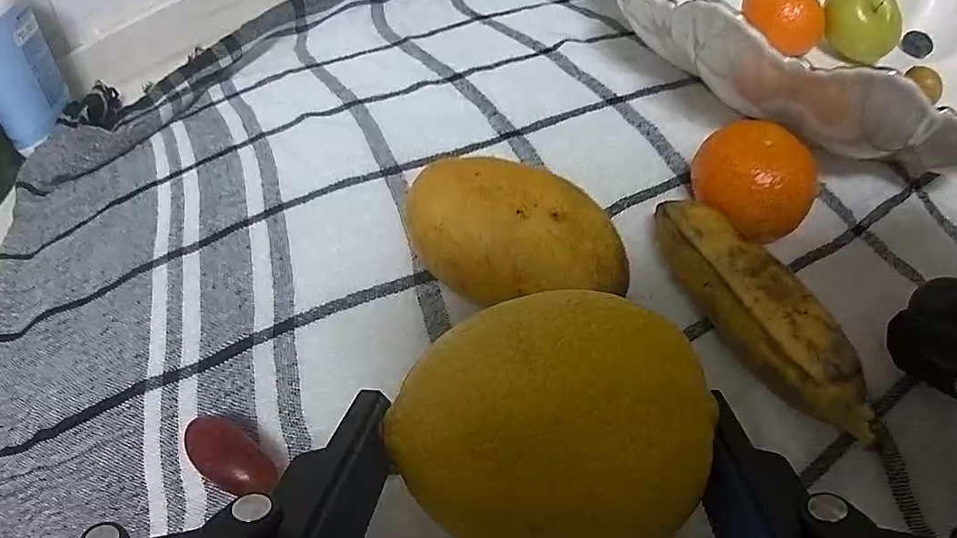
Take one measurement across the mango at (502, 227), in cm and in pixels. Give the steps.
True size ≈ 6.3 cm
Endpoints: (407, 236), (609, 218)
Size in pixels = sqrt((609 - 407)^2 + (236 - 218)^2) = 203 px
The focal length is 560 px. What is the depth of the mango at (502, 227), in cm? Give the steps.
Depth = focal length * true size / size in pixels = 560 * 6.3 / 203 = 17.4 cm
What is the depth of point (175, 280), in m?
0.196
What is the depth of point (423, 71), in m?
0.286
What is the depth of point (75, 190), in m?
0.236
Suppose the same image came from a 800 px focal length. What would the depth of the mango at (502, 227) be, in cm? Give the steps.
Depth = focal length * true size / size in pixels = 800 * 6.3 / 203 = 24.8 cm
